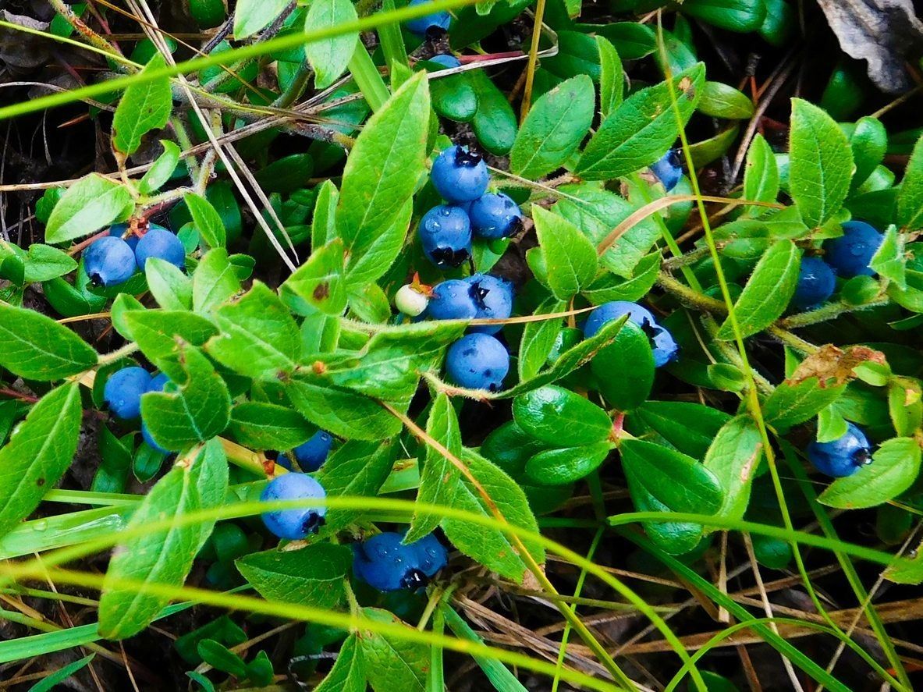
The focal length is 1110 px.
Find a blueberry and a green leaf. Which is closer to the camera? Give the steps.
Blueberry: at (615, 314), depth ≈ 15.5 cm
Green leaf: at (383, 167), depth ≈ 13.1 cm
Comparison: 13.1 < 15.5
Closer: green leaf
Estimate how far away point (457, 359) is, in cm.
14.1
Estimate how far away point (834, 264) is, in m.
0.165
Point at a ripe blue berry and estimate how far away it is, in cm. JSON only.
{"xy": [298, 515], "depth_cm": 13.6}
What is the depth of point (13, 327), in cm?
13.5
